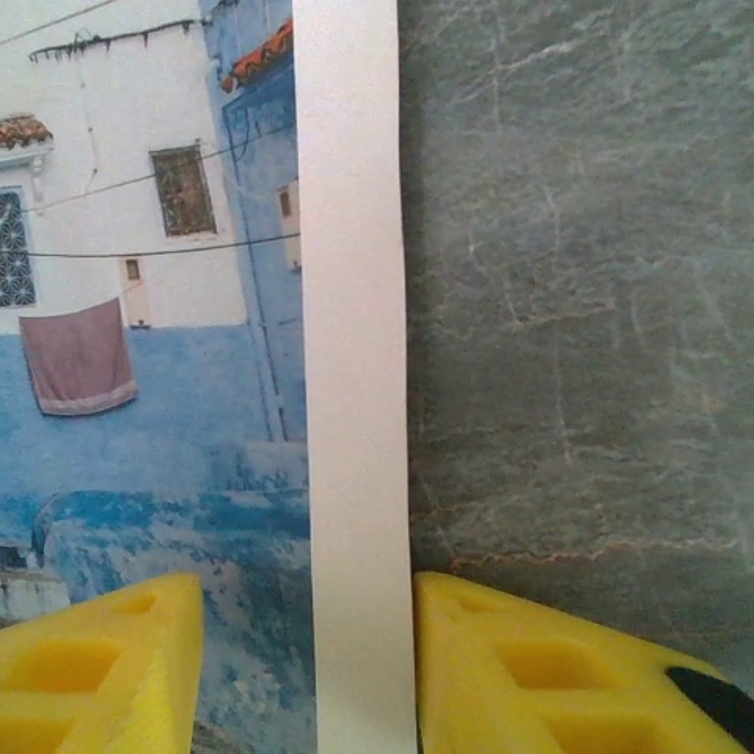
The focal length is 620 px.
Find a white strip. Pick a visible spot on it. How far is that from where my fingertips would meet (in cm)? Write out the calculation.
Where the fingertips would meet: pixel (307, 602), depth ≈ 9.3 cm
White strip: pixel (346, 40), depth ≈ 8.4 cm
Forward = object depth - fingertip depth = 8.4 - 9.3 = -0.9 cm
Right of the fingertips ≈ 0.5 cm
Down from the fingertips ≈ -8.1 cm
Distance = √(forward² + right² + down²) = √((-0.9)² + 0.5² + (-8.1)²) = 8.2 cm
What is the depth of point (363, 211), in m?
0.085
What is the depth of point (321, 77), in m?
0.085
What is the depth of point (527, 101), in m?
0.080
